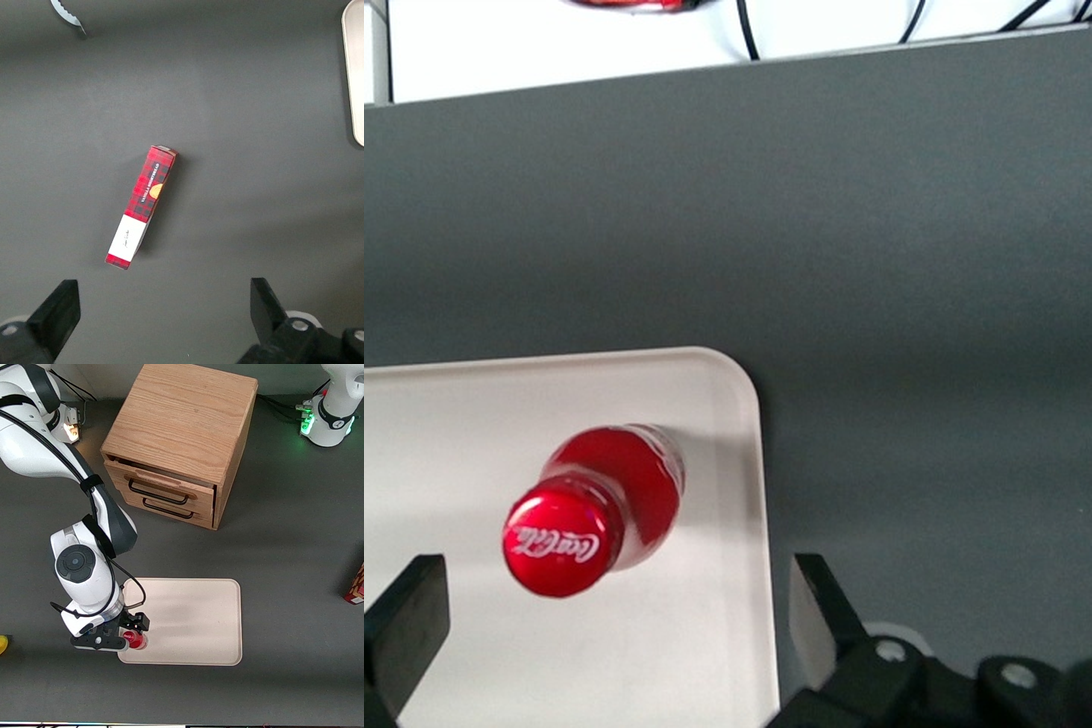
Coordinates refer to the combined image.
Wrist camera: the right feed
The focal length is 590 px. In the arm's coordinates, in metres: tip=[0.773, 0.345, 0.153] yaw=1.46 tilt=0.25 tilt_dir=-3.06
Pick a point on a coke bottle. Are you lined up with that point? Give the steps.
Coke bottle: at (594, 508)
Spot straight below the gripper: (613, 565)
Gap right in the image: about -0.003 m
Gap up in the image: about 0.016 m
Image right, in the arm's axes = (cos(yaw), sin(yaw)) = (cos(1.46), sin(1.46)) = (0.111, 0.994)
Image up, in the arm's axes = (-sin(yaw), cos(yaw)) = (-0.994, 0.111)
Move = gap right * image right + gap up * image up = -0.003 * (0.111, 0.994) + 0.016 * (-0.994, 0.111) = (-0.016, -0.001) m
Goal = tip + move = (0.773, 0.345) + (-0.016, -0.001) = (0.757, 0.344) m
Distance to move = sqrt((-0.016)^2 + (-0.001)^2) = 0.016 m
Lined up (within 0.02 m)? 0.016 < 0.02, so yes
